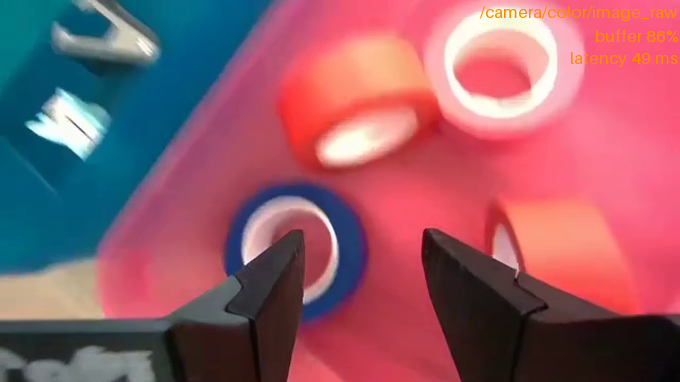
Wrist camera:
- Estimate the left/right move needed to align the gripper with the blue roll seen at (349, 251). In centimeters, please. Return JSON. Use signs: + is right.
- {"right_cm": -0.6}
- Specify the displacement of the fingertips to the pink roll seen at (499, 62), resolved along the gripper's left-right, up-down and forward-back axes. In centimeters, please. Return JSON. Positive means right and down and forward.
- {"right_cm": 6.5, "down_cm": -5.5, "forward_cm": 7.7}
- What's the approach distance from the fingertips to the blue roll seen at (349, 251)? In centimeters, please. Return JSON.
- {"answer_cm": 3.9}
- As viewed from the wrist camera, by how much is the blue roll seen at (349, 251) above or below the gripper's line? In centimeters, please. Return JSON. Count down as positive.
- {"down_cm": 2.4}
